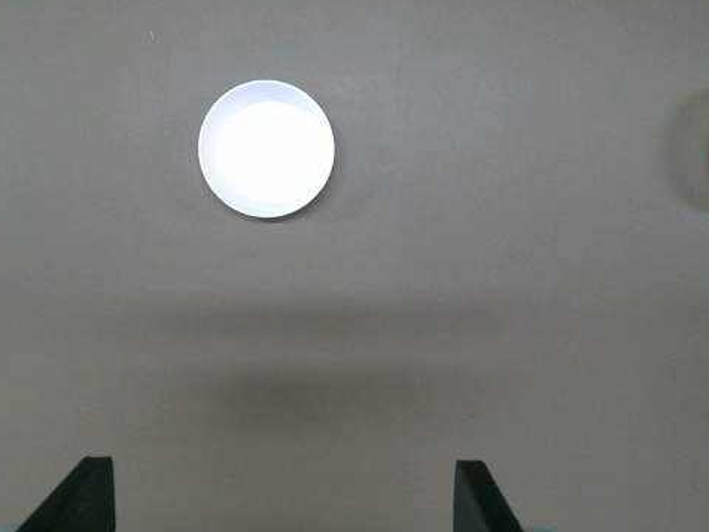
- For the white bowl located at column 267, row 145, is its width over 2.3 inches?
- Yes
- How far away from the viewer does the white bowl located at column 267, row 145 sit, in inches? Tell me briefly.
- It's about 21.5 inches away.
